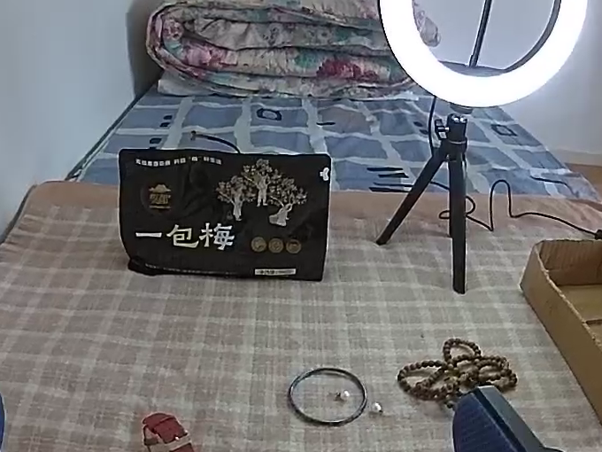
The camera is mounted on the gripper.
The physical width of the black snack bag comes out to 14.5 cm.
Measured end to end, the black snack bag is approximately 23.7 cm.
As far as I can tell, the black snack bag is 62.1 cm from the camera.
